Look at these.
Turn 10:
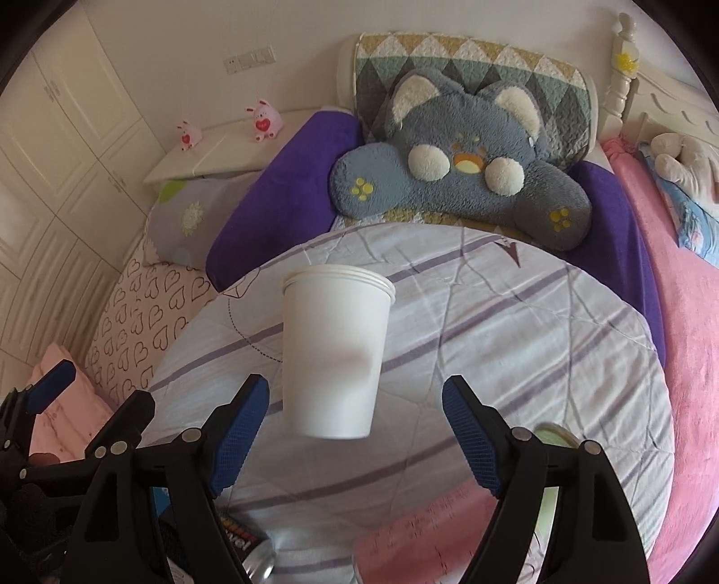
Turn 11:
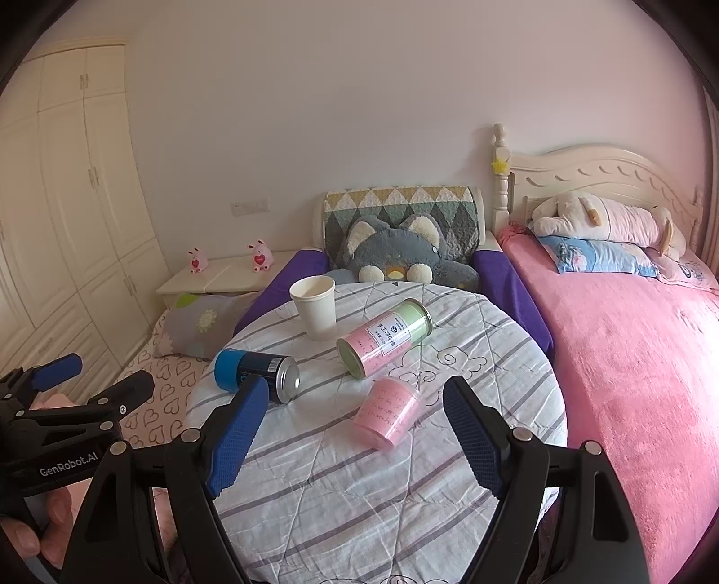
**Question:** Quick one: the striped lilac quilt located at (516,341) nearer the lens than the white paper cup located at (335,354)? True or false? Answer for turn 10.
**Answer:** false

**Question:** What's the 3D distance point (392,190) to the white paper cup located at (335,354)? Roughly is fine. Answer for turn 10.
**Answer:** 22 inches

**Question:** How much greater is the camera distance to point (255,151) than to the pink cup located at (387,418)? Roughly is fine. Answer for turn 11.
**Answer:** 37 inches

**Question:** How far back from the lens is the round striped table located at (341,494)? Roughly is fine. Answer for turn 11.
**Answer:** 9 inches

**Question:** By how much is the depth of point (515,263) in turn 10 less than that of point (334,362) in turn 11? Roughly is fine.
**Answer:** 8 inches

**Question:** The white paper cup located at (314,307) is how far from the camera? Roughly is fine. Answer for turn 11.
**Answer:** 16 inches

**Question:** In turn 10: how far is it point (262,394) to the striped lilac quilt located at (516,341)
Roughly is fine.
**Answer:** 7 inches

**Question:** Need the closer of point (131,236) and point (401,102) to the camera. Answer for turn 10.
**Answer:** point (401,102)

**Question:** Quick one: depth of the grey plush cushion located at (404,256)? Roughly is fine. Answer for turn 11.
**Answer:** 39 inches

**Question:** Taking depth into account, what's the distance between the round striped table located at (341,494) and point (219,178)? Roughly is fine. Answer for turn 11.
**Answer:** 64 inches

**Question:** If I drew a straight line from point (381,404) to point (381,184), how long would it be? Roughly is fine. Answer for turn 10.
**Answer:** 21 inches

